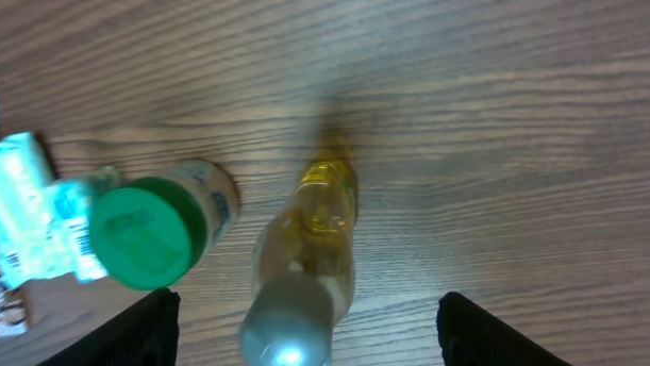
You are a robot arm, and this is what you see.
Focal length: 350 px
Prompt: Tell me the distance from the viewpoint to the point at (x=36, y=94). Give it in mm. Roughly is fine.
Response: 269 mm.

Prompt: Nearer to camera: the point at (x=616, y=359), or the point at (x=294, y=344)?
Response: The point at (x=294, y=344).

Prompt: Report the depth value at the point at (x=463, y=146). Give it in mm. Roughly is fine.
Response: 247 mm.

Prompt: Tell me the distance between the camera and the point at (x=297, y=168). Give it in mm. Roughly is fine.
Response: 263 mm.

